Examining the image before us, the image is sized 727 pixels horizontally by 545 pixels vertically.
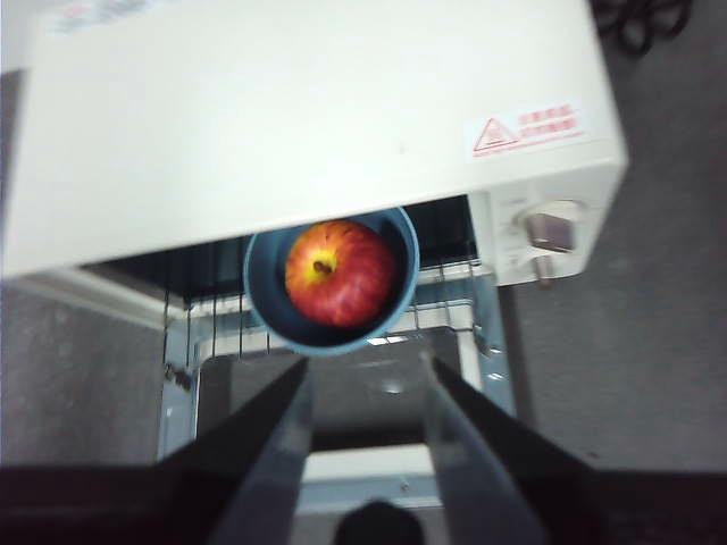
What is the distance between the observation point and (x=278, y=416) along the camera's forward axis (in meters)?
0.095

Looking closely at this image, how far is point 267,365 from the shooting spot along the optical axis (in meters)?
0.473

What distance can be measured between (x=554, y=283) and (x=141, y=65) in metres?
0.349

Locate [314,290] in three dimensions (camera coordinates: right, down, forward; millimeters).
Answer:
(-37, 12, 325)

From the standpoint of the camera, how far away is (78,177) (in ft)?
1.039

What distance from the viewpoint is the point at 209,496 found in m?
0.064

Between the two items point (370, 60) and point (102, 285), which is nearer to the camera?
point (370, 60)

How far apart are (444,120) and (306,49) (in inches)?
3.94

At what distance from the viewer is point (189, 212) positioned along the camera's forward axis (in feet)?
0.951

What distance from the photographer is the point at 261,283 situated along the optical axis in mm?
336

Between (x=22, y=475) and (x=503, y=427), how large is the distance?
0.072 meters

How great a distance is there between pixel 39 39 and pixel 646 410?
1.712ft

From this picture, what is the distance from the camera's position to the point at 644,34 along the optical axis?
1.514 ft

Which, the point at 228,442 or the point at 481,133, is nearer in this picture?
the point at 228,442

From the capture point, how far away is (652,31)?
1.427 feet

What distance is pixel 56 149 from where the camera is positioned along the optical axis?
0.328m

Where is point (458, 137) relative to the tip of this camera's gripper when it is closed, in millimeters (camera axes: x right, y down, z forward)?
(44, -94, 129)

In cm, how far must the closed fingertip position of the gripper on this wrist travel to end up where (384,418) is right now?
31.5

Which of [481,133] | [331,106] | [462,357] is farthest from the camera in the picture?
[462,357]

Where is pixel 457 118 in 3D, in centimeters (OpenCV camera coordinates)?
(4.4, -7.9, 26.5)

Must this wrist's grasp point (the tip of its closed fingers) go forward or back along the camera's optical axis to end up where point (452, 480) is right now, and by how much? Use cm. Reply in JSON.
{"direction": "back", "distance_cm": 3.0}

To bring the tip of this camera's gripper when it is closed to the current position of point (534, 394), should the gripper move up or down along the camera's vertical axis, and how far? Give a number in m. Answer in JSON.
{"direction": "down", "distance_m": 0.073}

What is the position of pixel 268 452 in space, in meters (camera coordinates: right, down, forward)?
(-0.018, 0.031, 0.087)

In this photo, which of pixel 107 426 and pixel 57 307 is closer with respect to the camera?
pixel 107 426

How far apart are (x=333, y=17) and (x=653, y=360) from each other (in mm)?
338

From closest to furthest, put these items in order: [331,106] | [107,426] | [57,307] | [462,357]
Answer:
[331,106]
[462,357]
[107,426]
[57,307]

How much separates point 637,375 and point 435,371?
340 mm
